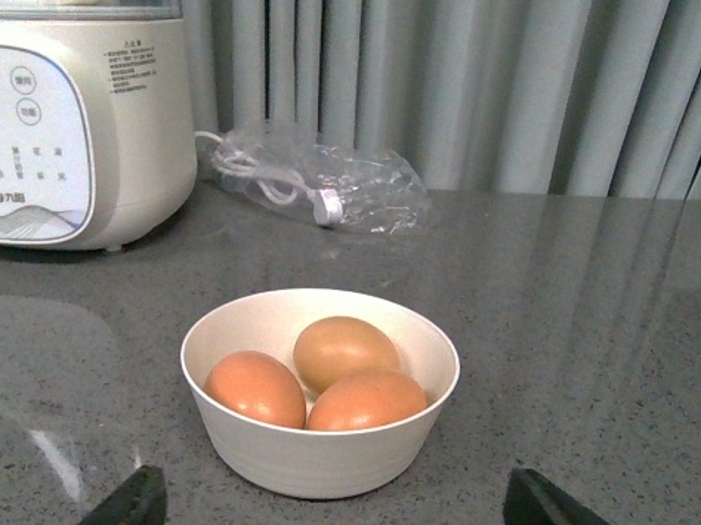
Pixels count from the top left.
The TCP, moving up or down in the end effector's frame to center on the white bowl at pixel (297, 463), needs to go 3 in down.
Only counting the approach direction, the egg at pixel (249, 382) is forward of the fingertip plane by 5 in.
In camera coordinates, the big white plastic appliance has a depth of 15 in.
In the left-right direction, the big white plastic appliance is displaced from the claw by 6 in to the left.
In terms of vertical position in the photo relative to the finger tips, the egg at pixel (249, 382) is further up.
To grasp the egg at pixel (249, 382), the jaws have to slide left.
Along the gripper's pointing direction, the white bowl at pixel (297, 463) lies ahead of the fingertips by 4 in.
